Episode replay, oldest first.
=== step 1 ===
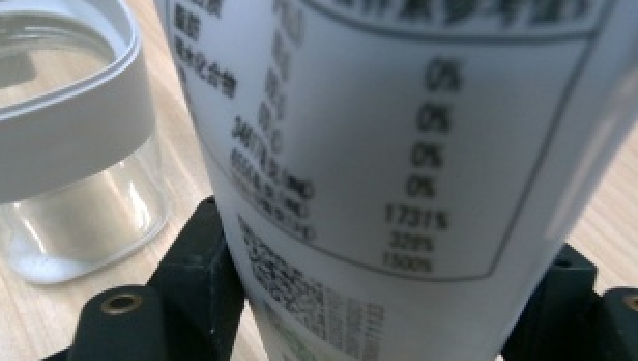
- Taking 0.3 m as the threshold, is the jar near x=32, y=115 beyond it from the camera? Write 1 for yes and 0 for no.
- 0
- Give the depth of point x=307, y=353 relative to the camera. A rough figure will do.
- It's roughly 0.08 m from the lens.
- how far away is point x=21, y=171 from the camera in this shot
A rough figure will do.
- Somewhere near 0.13 m.
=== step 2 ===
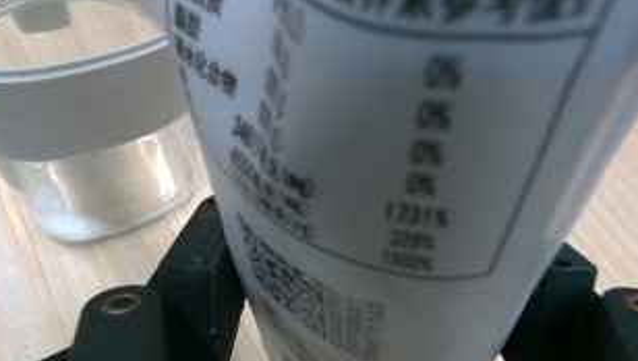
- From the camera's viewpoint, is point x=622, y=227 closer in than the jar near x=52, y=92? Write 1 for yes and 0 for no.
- 0
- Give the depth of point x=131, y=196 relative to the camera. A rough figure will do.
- Estimated at 0.20 m.
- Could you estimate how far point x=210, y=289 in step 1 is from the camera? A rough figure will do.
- About 0.07 m from the camera.
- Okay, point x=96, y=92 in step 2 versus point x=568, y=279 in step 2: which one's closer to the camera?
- I'd say point x=568, y=279 in step 2.
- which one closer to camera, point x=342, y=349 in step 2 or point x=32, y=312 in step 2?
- point x=342, y=349 in step 2
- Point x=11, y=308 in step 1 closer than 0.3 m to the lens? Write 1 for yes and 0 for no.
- 1
